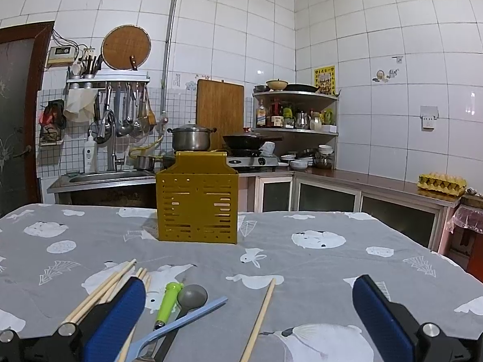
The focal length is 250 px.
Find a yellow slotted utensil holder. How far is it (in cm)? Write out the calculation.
Pixel: (198, 201)
Opposite edges: (156, 197), (238, 197)
Span in the image = 238 - 156 = 82 px
Real span ≈ 15.1 cm
Depth = focal length * real span / span in the image = 250 * 15.1 / 82 = 46.0 cm
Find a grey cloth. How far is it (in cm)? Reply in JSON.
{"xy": [328, 262], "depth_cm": 39.3}
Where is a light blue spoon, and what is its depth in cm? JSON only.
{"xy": [182, 323], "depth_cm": 22.9}
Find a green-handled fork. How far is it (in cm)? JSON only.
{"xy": [151, 343], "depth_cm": 20.1}
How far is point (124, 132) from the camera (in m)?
1.460
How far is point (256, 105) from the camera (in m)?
2.126
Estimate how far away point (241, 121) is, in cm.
205.3
